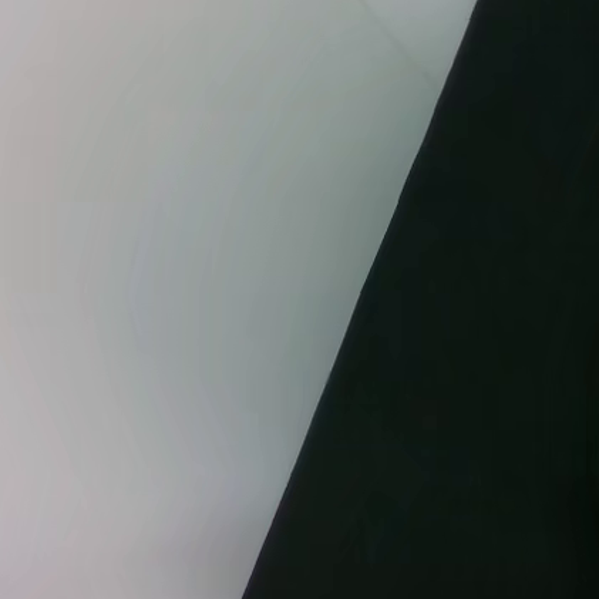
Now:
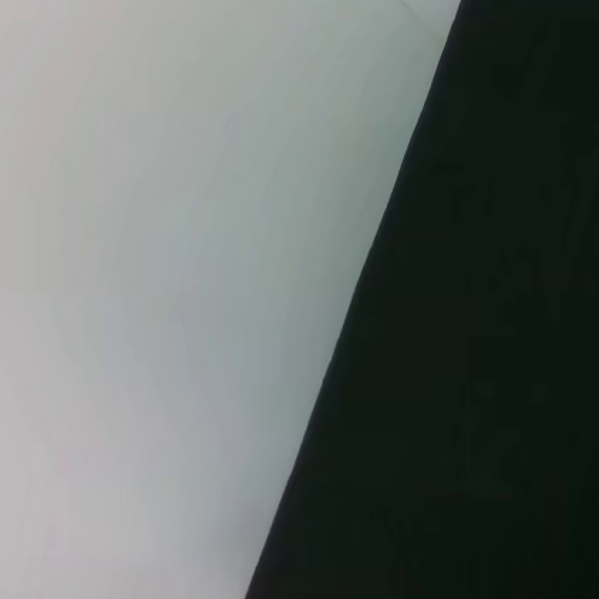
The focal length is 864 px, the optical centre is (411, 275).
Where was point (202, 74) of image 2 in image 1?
[228, 109]
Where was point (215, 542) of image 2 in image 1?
[221, 534]
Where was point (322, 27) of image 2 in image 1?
[335, 70]
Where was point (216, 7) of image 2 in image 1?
[243, 50]
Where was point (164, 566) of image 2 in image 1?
[174, 553]
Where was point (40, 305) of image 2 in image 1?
[76, 308]
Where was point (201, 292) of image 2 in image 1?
[218, 303]
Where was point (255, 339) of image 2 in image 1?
[264, 348]
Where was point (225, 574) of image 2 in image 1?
[228, 564]
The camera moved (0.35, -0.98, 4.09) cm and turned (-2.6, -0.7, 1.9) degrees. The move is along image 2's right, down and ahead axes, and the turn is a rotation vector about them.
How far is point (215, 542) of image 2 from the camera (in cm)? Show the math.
In image 1: (221, 534)
Lens distortion: small
With the camera's turn undone = (221, 534) rotated by (2.6, 0.7, -1.9) degrees = (242, 497)
Shift in y = 497 - 542 = -45 px
Pixels from centre = 497 - 275 = 222 px
Depth = (focal length · move down - pixels from centre · move ahead) / shift = (864 · (-0.98) - 222 · 4.09) / (-45) = (-846.72 - 907.98) / (-45) = -1754.7 / (-45) = 39.0 cm
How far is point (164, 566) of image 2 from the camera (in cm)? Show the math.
In image 1: (174, 553)
Lens distortion: small
With the camera's turn undone = (174, 553) rotated by (2.6, 0.7, -1.9) degrees = (197, 517)
Shift in y = 517 - 566 = -49 px
Pixels from centre = 517 - 275 = 242 px
Depth = (focal length · move down - pixels from centre · move ahead) / shift = (864 · (-0.98) - 242 · 4.09) / (-49) = (-846.72 - 989.78) / (-49) = -1836.5 / (-49) = 37.5 cm
